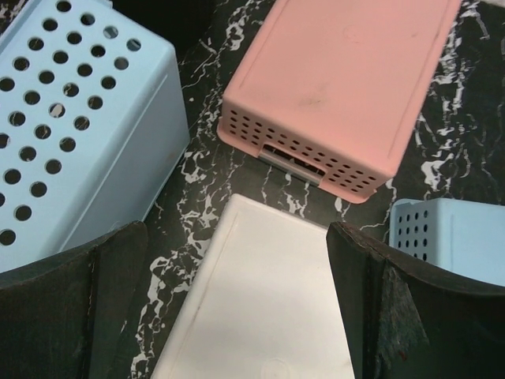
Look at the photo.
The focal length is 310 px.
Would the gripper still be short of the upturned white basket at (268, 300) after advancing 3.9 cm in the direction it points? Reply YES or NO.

NO

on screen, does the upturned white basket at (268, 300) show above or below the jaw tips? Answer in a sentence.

In the picture, the upturned white basket at (268, 300) is below the jaw tips.

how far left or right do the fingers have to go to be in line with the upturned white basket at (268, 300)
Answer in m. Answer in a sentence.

The side-to-side move that centers the gripper on the upturned white basket at (268, 300) is 0.022 m right.

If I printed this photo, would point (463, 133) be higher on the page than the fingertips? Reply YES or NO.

YES.

